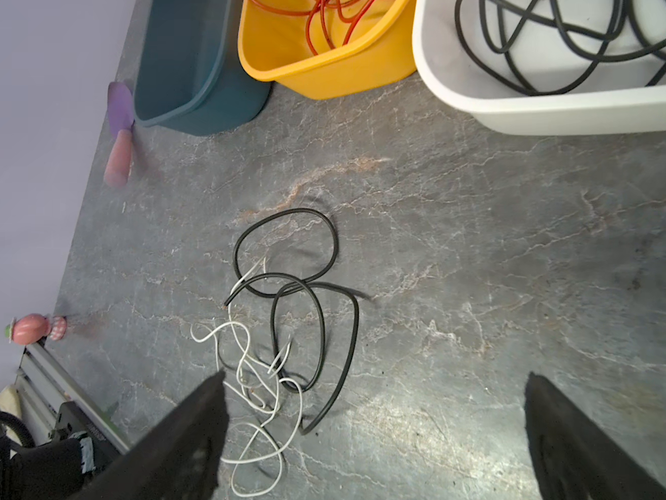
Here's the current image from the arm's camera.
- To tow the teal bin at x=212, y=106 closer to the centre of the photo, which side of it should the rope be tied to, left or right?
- Right
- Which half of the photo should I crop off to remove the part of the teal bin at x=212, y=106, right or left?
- Left
